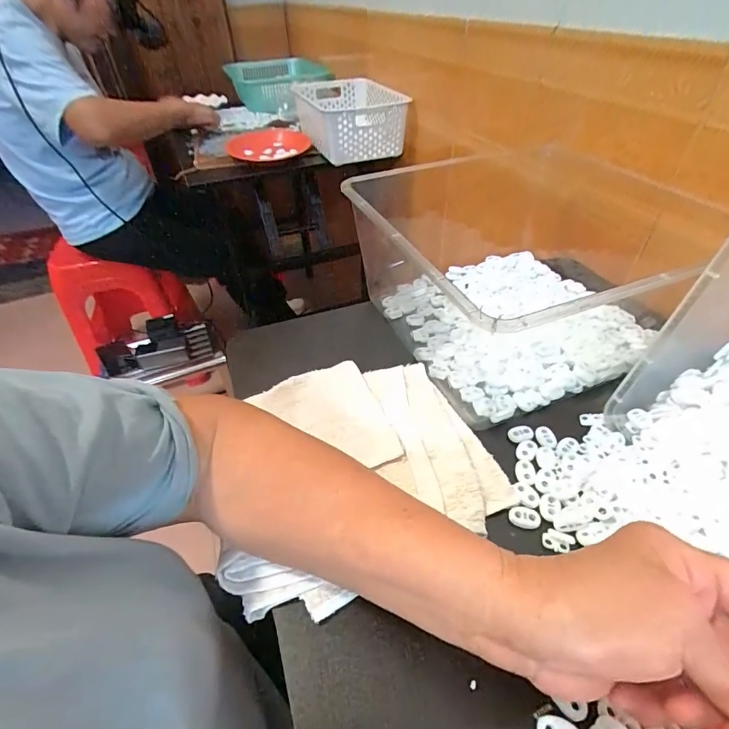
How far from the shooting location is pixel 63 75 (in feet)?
2.471

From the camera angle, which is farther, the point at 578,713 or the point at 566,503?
the point at 566,503

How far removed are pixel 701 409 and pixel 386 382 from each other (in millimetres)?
260

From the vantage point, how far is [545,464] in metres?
0.347

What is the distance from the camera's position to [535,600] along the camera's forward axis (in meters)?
0.186

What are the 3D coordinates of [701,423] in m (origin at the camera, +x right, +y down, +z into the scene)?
(0.267, 0.047, 0.329)

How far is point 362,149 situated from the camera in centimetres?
94.3

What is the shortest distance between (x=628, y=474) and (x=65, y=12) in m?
1.233

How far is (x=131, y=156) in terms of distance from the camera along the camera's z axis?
106.6 centimetres

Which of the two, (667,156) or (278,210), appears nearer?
(667,156)

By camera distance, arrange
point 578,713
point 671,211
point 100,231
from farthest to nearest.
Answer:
point 100,231, point 671,211, point 578,713

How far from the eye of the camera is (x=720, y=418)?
323 millimetres

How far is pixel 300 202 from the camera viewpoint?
40.76 inches

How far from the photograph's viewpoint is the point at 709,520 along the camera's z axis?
29.0 centimetres

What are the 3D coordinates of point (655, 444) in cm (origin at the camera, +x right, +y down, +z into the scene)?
(23.7, 6.5, 33.8)

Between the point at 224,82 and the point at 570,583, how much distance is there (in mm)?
1485

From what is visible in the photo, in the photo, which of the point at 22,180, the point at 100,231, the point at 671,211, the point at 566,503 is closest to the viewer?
the point at 566,503

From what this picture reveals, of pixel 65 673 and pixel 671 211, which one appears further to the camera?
pixel 671 211

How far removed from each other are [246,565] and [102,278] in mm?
1208

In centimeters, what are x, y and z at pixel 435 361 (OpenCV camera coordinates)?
(7.6, -0.3, 44.1)

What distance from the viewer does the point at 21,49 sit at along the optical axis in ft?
2.450

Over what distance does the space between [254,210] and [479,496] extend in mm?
978

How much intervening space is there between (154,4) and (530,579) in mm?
1149
